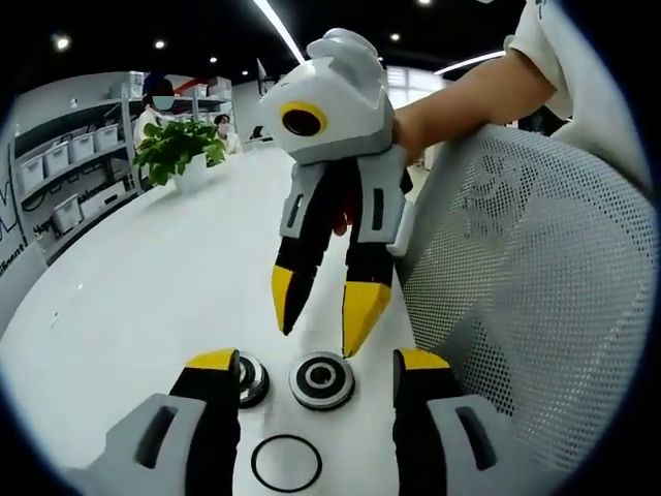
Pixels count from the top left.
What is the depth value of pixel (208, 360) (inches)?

Estimated at 3.3 inches.

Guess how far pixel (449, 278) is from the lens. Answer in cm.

Roughly 17.9 centimetres from the viewpoint.

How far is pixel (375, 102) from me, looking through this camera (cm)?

Estimated at 10.4 centimetres.

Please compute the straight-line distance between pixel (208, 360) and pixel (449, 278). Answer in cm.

They're about 19.9 centimetres apart.

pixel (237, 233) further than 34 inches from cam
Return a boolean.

false

